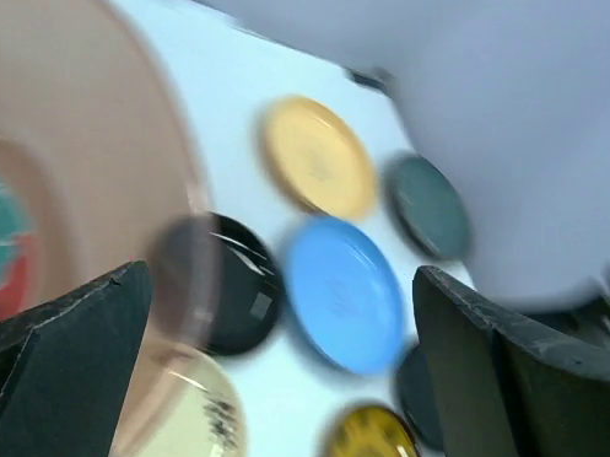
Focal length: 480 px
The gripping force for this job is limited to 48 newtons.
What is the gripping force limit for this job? The gripping force limit is 48 newtons.
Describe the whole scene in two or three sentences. Several round, plate-like items in yellow, blue, black and dark green are spread over a white surface. A large see-through brownish object fills the left side, and a plain grey area is at the upper right. Two dark gripper fingers reach in from the lower corners, and the picture is blurry.
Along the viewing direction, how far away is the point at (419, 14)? 0.872 meters
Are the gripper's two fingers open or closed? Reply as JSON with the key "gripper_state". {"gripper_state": "open"}
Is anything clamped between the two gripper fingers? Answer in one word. No
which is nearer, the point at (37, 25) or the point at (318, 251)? the point at (37, 25)
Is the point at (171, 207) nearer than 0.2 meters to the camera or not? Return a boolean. false
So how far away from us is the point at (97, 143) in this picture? 0.372 meters
